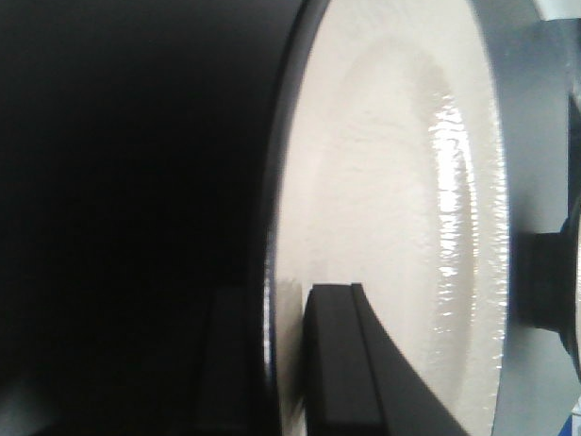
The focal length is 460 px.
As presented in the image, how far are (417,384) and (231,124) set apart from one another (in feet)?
0.394

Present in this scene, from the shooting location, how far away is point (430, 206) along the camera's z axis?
8.36 inches

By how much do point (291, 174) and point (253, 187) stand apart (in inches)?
2.28

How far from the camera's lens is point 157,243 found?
0.146 metres

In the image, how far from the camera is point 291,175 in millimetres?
102

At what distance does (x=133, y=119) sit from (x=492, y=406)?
0.208 m

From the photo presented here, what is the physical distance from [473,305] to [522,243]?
276 millimetres

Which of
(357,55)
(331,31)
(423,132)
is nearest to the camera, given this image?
(331,31)

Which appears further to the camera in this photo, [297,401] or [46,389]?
[46,389]

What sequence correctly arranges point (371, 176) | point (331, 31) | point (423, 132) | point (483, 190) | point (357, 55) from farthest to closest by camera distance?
point (483, 190)
point (423, 132)
point (371, 176)
point (357, 55)
point (331, 31)

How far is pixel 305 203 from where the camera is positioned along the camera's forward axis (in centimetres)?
12.1

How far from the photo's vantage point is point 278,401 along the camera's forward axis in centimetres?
8.3

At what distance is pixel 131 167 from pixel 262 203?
2.70 inches

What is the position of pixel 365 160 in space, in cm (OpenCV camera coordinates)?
(2.5, -1.9, 15.7)

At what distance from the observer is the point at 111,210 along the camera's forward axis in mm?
135

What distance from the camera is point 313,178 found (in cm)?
12.7

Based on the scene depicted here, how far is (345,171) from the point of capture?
0.147 m

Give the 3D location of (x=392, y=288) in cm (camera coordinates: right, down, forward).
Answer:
(4.0, 2.7, 18.6)

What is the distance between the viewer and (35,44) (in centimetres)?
12.0

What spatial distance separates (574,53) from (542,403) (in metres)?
0.531

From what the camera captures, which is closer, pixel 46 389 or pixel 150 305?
pixel 46 389

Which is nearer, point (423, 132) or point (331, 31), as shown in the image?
point (331, 31)

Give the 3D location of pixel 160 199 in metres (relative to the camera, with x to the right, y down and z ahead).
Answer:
(-0.041, -0.006, 0.147)
